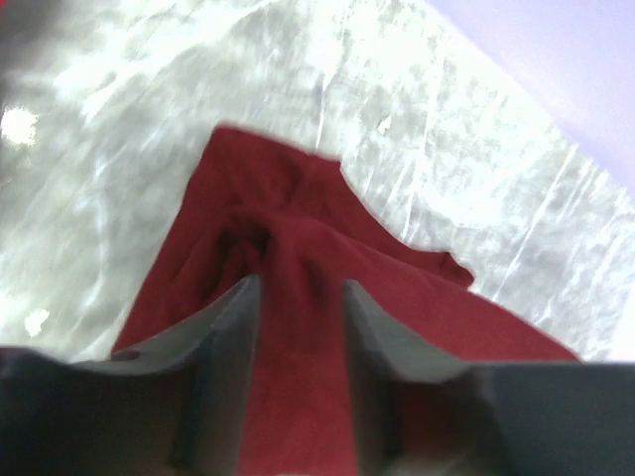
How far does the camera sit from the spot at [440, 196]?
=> 13.4 in
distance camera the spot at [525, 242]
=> 16.9 in
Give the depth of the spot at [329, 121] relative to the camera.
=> 10.5 in
